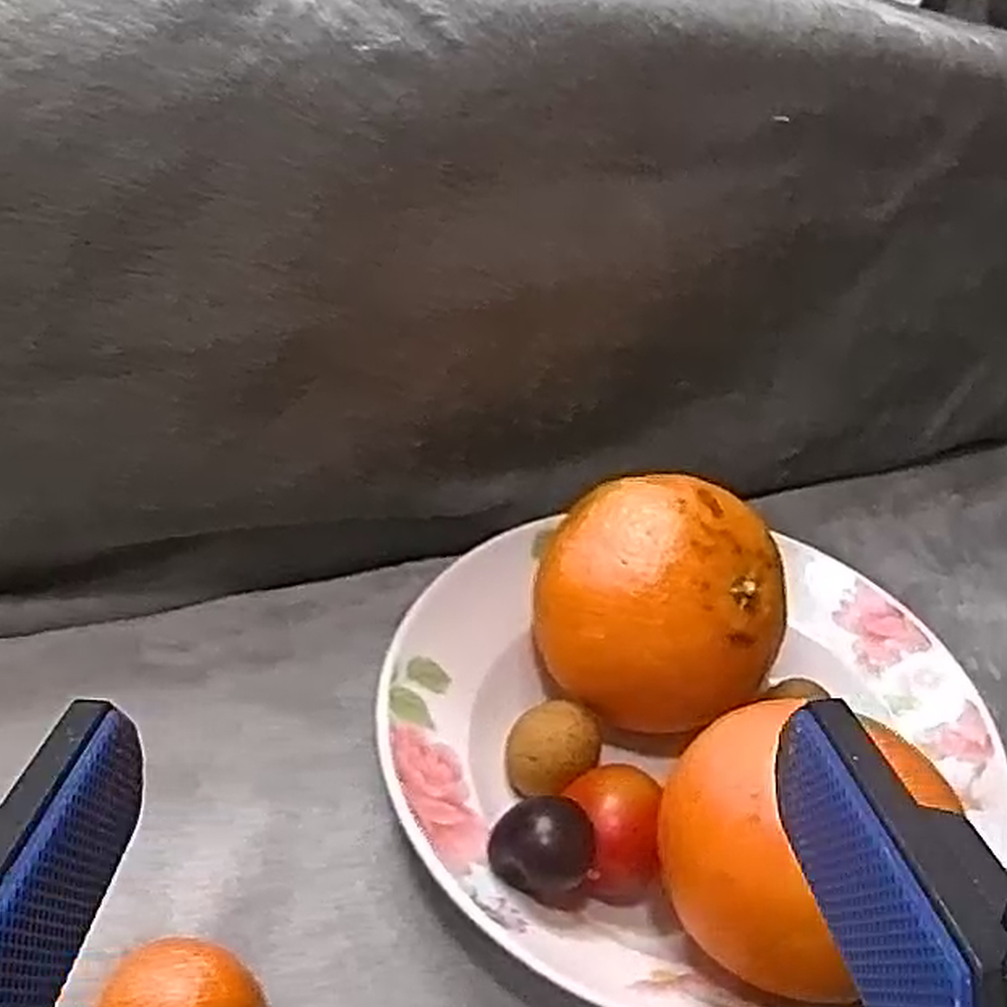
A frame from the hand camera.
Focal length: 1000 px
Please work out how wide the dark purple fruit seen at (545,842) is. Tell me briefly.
Something like 2.3 cm.
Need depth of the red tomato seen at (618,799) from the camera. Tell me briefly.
Maybe 22.8 cm.
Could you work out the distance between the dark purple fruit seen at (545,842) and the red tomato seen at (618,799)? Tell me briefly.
roughly 2.9 cm
